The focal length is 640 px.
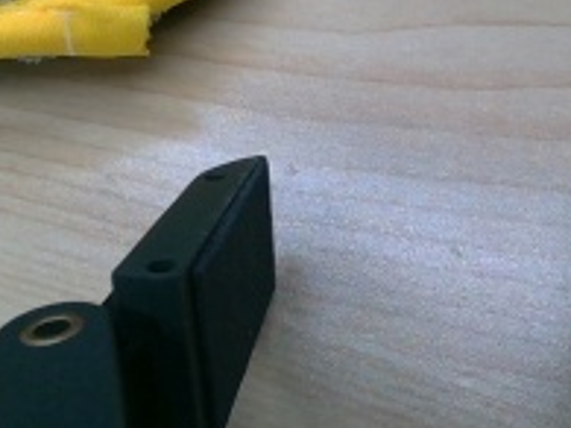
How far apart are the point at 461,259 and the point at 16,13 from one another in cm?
8.6

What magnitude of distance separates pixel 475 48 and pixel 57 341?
96 mm

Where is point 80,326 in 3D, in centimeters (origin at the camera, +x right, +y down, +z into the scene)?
(-1.9, 1.1, 6.7)

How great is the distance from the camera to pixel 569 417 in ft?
0.30

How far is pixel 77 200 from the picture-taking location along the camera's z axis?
123mm

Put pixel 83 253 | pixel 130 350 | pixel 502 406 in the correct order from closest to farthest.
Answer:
pixel 130 350
pixel 502 406
pixel 83 253

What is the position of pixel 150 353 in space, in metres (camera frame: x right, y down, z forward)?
(-0.013, 0.014, 0.069)

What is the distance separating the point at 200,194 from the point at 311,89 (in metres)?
0.05

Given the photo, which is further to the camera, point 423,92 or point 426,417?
point 423,92

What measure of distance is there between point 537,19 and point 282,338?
0.275 ft

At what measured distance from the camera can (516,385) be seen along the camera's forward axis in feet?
0.32

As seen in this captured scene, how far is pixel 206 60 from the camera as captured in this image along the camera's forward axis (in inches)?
5.23

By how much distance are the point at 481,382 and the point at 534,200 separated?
0.03 m

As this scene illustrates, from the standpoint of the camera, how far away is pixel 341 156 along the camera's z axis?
0.389 feet

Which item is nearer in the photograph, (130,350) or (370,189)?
(130,350)

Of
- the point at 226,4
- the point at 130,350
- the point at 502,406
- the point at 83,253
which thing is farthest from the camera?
the point at 226,4

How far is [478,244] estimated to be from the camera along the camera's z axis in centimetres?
10.7

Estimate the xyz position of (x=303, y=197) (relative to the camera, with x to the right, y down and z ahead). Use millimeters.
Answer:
(4, -3, 116)

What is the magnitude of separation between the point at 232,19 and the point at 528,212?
74mm

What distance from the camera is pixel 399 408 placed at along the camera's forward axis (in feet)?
0.32

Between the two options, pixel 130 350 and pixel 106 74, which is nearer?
pixel 130 350

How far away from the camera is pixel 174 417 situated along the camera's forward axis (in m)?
0.07

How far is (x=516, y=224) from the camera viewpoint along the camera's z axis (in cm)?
10.7
